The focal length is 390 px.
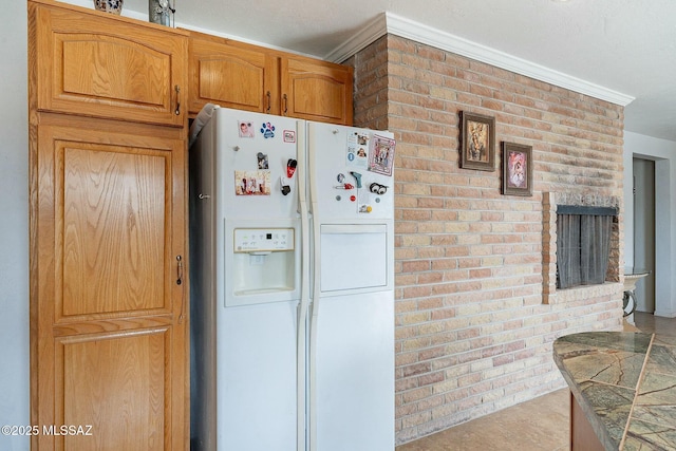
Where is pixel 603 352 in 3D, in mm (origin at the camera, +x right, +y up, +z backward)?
(941, -449, -1396)

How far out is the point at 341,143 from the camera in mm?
1869

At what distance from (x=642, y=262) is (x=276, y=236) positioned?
6260 mm

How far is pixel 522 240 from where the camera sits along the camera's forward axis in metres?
2.98

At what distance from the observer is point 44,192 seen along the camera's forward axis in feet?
5.18

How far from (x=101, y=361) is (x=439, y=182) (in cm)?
204

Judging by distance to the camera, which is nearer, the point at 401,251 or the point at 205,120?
the point at 205,120

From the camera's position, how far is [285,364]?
1.73 metres

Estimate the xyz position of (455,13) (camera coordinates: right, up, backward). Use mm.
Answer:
(657, 1185, -2199)

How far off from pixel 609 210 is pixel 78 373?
4.16 meters

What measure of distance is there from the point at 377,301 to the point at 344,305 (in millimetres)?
192

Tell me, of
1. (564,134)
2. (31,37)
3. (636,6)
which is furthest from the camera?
(564,134)

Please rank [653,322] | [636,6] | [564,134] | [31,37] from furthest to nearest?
1. [653,322]
2. [564,134]
3. [636,6]
4. [31,37]

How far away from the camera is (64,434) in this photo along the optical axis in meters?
1.59

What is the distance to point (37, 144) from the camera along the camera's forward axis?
5.17ft

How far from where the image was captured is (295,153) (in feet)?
5.79

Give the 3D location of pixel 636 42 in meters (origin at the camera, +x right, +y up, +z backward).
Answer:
(1.94, 1.19, -2.56)

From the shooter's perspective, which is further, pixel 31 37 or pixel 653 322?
pixel 653 322

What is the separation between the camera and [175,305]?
5.95 feet

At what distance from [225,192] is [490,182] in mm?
1932

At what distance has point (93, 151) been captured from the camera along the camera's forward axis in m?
1.67

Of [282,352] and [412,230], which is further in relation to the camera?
[412,230]

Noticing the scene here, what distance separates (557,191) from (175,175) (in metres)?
2.87
